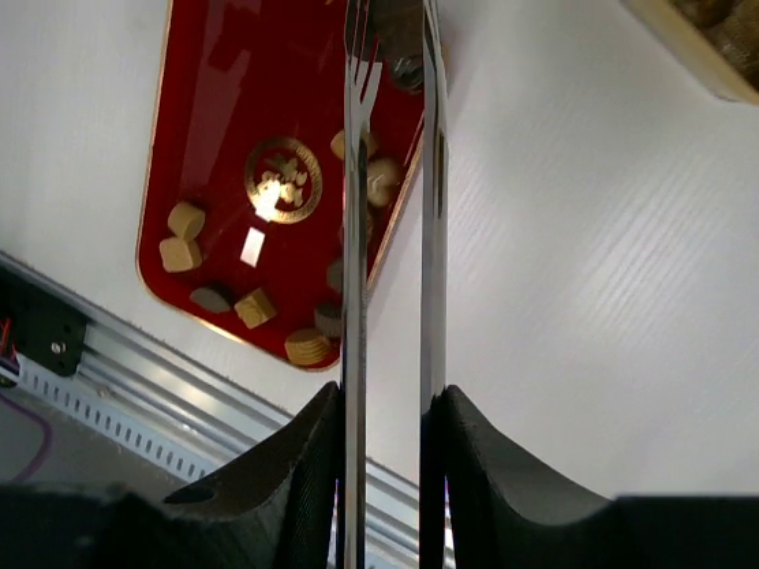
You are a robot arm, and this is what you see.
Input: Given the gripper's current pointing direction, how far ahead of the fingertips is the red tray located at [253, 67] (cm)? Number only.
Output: 24.7
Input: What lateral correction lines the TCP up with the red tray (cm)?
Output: left: 8.9
